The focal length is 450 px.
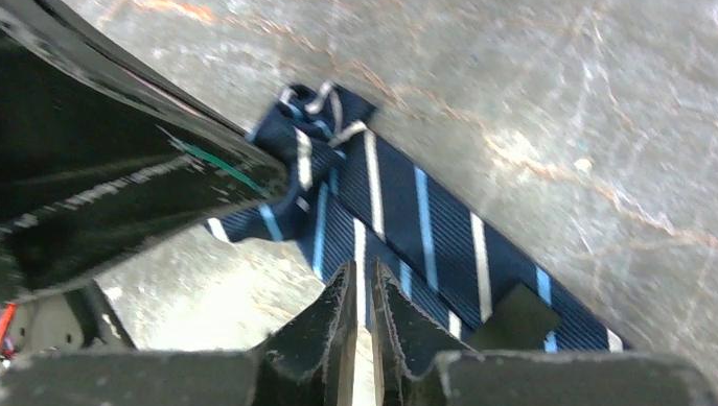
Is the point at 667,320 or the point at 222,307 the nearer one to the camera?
the point at 667,320

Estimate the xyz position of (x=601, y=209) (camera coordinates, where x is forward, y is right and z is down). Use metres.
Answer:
(0.130, 0.071, 0.002)

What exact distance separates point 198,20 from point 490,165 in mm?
161

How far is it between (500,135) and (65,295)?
0.860ft

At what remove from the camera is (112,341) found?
256mm

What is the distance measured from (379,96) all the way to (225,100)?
8.2cm

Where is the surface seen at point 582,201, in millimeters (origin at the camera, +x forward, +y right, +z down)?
(133, 67, 0)

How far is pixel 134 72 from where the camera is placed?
122mm

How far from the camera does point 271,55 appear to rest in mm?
198

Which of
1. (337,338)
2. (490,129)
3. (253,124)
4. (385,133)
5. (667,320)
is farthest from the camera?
(253,124)

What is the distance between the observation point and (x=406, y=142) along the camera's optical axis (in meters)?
0.163

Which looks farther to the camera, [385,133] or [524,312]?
[385,133]

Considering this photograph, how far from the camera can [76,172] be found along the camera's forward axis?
0.115 meters

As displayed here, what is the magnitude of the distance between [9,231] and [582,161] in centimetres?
15.1

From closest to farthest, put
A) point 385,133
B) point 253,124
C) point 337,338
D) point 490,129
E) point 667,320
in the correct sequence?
point 337,338 → point 667,320 → point 490,129 → point 385,133 → point 253,124

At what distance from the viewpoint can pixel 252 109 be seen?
0.203 meters

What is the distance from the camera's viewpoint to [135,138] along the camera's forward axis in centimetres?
11.9

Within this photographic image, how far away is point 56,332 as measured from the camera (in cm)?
27.0

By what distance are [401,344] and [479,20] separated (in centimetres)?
11.6

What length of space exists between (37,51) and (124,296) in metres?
0.195

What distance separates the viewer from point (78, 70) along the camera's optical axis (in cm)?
9.4

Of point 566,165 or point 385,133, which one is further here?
point 385,133

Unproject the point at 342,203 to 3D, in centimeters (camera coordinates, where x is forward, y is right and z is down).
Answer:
(17.2, -0.6, 0.0)
